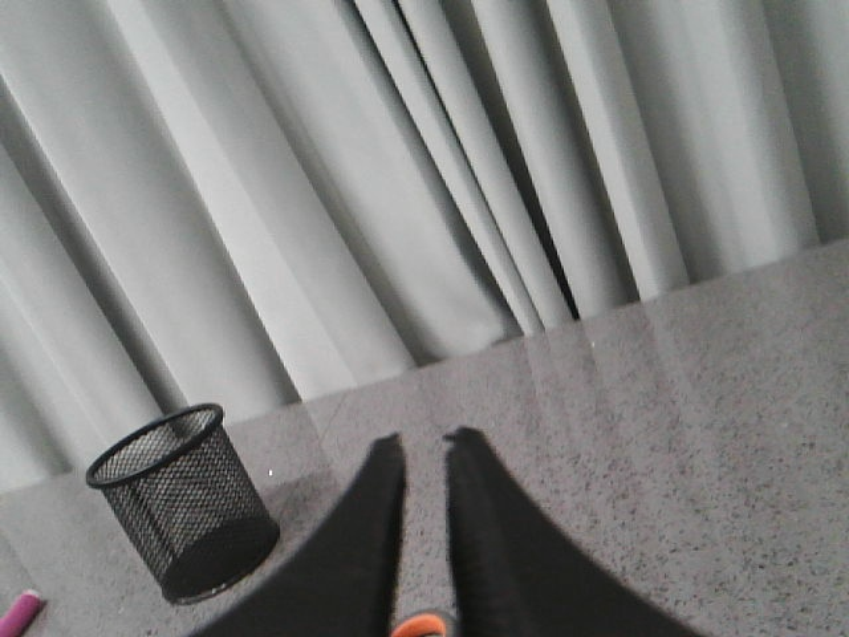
Q1. Is the bin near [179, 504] sitting left or right of the fingertips?
A1. Left

Q2. How far into the scene is the bin, counting from the camera? No need to be exact.
A2. 15 inches

